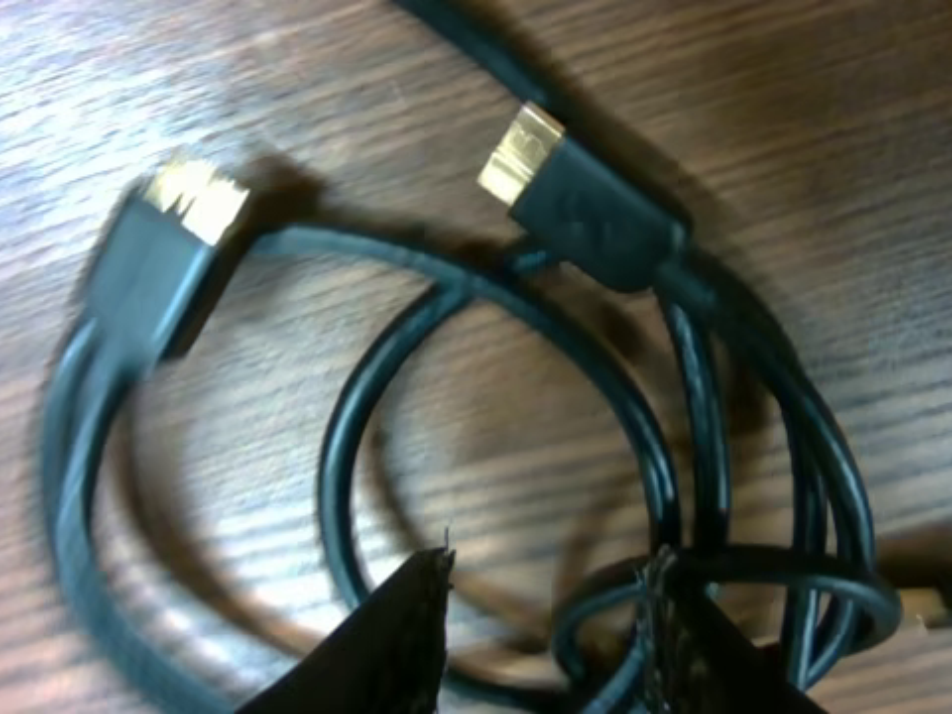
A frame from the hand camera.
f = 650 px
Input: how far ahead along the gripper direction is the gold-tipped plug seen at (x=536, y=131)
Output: 1.1 inches
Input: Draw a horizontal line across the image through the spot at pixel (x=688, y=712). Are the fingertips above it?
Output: yes
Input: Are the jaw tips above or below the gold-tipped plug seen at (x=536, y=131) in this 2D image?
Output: below
